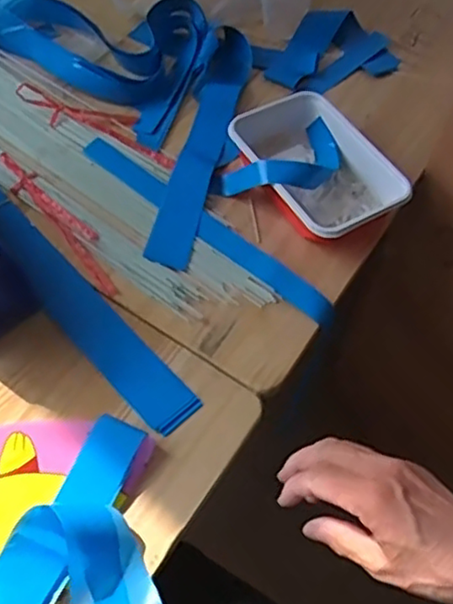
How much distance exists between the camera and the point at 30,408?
1.697 ft

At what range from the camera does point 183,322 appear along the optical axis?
56.4 cm

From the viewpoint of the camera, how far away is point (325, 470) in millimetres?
424

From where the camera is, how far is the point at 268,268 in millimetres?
593

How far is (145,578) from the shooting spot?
1.503 ft

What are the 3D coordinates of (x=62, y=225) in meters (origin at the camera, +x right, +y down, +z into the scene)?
(-0.152, -0.071, 0.602)

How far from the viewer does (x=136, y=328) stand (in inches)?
22.10

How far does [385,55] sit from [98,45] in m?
0.343

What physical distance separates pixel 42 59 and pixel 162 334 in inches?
14.51

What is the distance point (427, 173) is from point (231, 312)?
27.2 cm

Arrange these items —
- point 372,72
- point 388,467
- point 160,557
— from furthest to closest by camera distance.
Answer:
point 372,72, point 160,557, point 388,467

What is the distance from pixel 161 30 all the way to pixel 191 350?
437 mm

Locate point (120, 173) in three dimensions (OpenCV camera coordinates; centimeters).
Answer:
(-10.6, -12.9, 65.1)

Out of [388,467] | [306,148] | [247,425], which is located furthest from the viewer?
[306,148]

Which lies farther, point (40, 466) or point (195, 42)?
point (195, 42)

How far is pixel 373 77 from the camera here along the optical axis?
0.769 metres

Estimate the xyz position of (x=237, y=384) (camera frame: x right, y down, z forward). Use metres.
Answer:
(0.009, 0.067, 0.541)

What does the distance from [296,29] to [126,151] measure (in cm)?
29.0

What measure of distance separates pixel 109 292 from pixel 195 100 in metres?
0.262

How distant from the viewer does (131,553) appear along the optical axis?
461mm

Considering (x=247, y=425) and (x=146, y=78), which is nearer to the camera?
(x=247, y=425)

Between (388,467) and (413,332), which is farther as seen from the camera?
(413,332)

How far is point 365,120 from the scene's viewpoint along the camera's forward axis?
732 millimetres
